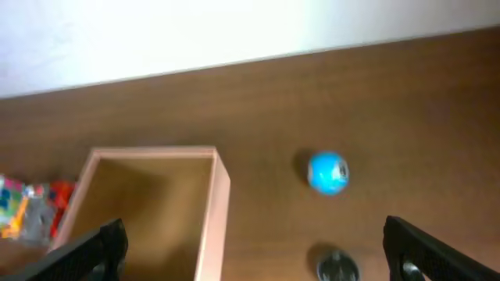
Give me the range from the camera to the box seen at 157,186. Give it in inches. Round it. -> 17 in
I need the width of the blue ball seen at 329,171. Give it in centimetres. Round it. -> 6 cm
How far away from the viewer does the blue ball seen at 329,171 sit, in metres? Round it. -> 0.35 m
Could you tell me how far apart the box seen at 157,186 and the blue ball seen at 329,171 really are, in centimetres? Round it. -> 28 cm
